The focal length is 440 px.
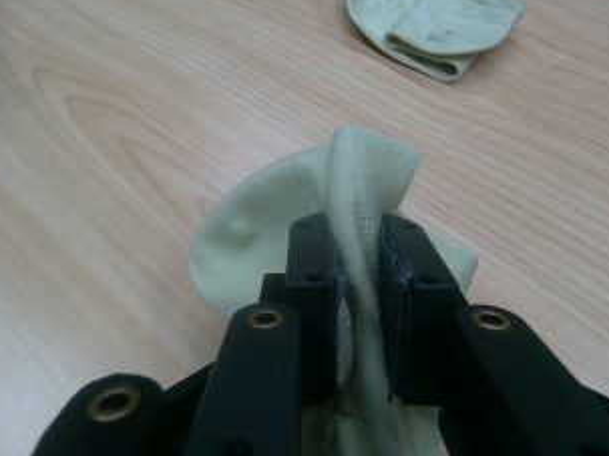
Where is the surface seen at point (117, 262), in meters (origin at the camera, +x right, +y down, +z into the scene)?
(-0.067, 0.012, 0.156)

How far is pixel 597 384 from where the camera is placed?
5.41 inches

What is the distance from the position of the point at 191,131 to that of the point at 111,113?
0.126 ft

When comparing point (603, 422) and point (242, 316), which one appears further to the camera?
point (242, 316)

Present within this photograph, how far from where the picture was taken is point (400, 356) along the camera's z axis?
78 millimetres

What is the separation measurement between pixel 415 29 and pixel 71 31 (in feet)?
0.577

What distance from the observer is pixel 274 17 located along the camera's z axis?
0.239 meters

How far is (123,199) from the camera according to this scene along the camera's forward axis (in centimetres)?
17.1

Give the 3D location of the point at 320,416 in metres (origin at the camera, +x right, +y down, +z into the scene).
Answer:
(0.003, 0.035, 0.081)

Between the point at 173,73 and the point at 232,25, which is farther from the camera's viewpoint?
the point at 232,25

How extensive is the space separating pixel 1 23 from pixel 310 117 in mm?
174

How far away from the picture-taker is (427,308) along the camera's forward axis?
7.5 cm

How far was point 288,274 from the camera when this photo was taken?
8.0cm

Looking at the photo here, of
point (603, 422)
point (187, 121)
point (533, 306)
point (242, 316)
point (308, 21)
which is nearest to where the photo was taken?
point (603, 422)

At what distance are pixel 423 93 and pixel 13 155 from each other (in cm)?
18.3

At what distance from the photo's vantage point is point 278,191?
0.111 meters

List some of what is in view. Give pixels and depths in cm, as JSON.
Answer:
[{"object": "pale sock", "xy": [366, 193], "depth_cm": 10.7}, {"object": "folded sock", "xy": [435, 23], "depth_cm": 22.0}]

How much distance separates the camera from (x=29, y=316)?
0.472ft
